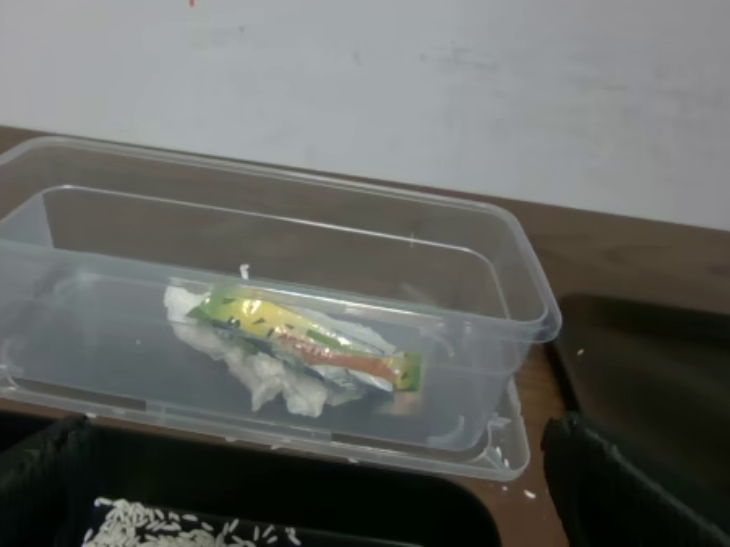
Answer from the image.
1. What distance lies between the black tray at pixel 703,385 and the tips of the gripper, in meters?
0.393 meters
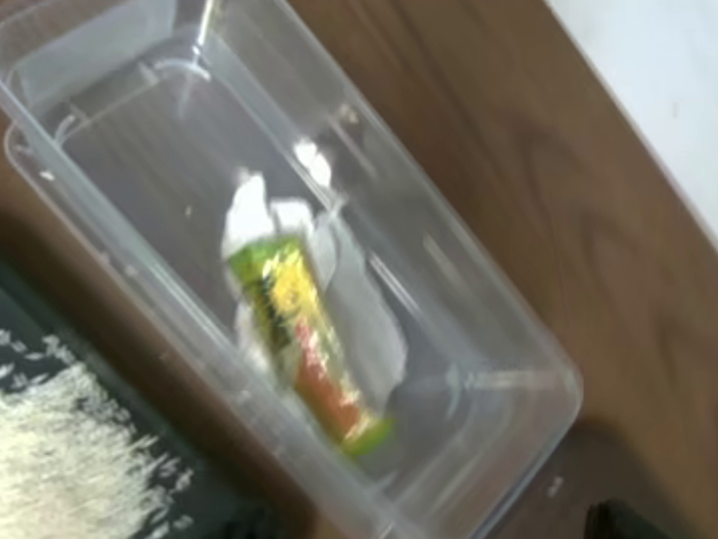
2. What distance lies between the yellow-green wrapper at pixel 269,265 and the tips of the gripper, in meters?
0.283 meters
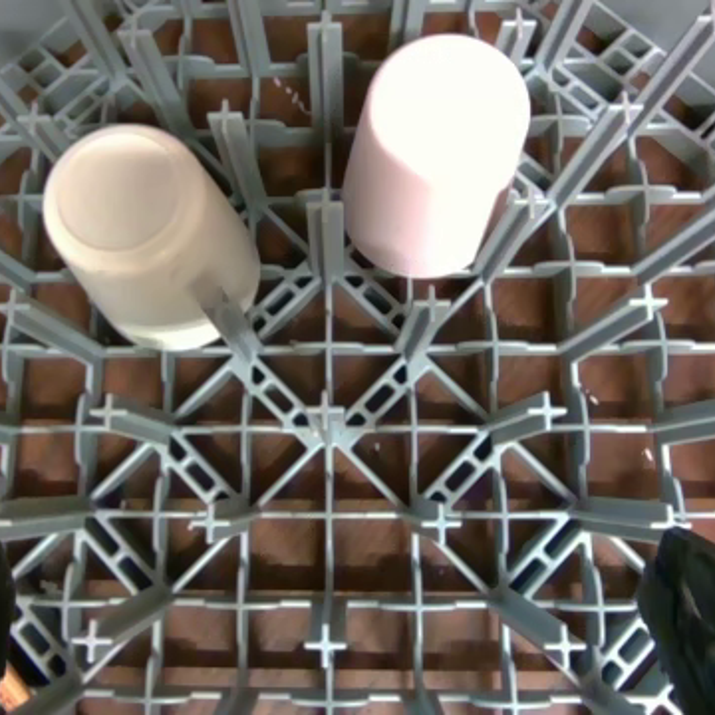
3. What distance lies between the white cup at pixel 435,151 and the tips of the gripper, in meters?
0.167 meters
